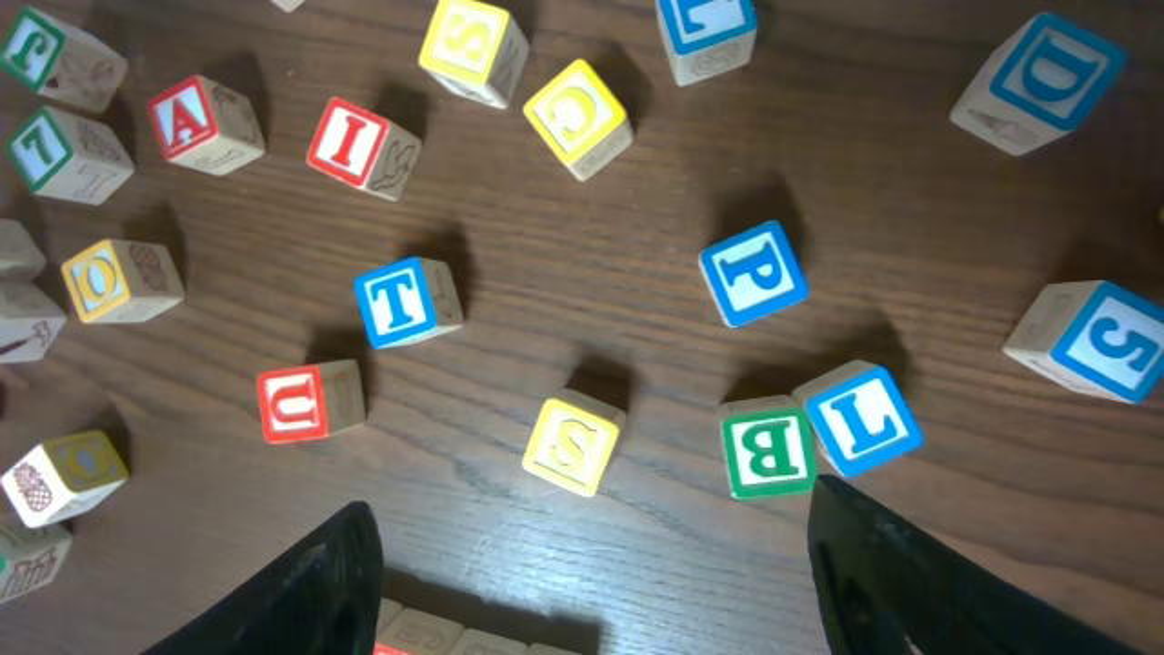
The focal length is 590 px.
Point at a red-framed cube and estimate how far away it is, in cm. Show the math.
Position in the image: (366, 151)
Opposite edges: (349, 185), (379, 117)
Size in pixels = √((379 − 349)² + (185 − 117)²) = 74 px
Actual size ≈ 3.0 cm
Depth = focal length × actual size / size in pixels = 590 × 3.0 / 74 = 23.9 cm
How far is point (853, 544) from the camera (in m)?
0.080
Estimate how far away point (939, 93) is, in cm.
22.3
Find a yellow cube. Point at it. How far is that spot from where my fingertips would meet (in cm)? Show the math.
Where the fingertips would meet: pixel (574, 541), depth ≈ 9.5 cm
Yellow cube: pixel (579, 421), depth ≈ 22.1 cm
Ahead = object depth − fingertip depth = 22.1 − 9.5 = 12.6 cm
Right of the fingertips ≈ 0.1 cm
Down from the fingertips ≈ 0.1 cm
Distance = √(ahead² + right² + down²) = √(12.6² + 0.1² + 0.1²) = 12.6 cm
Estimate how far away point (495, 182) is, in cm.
25.7
